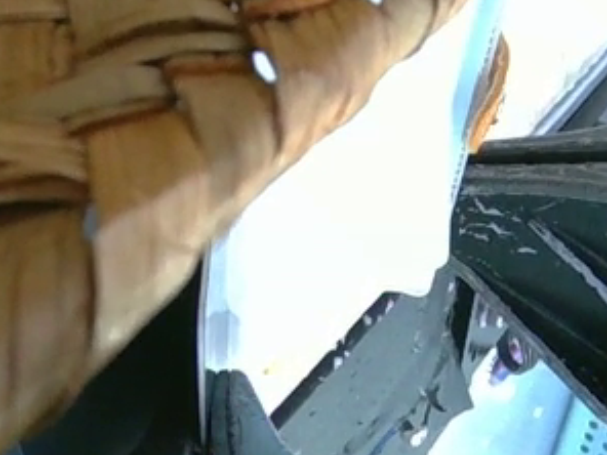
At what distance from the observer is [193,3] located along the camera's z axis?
0.059 meters

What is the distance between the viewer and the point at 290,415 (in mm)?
231

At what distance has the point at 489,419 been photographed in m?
0.454

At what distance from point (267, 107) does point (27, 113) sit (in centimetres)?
1.4

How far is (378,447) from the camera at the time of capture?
29.9 centimetres

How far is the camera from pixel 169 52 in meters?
0.055

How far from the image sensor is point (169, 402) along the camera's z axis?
0.390 ft

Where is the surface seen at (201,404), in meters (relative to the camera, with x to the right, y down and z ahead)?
(-0.015, 0.025, 0.123)

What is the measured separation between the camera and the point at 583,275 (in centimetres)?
21.3

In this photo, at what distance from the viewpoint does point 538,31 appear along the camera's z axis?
12.18 inches

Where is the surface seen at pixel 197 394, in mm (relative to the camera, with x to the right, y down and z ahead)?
(-15, 24, 124)

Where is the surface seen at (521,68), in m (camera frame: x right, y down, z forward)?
(0.071, -0.052, 0.306)

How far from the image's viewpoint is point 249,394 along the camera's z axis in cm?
13.1
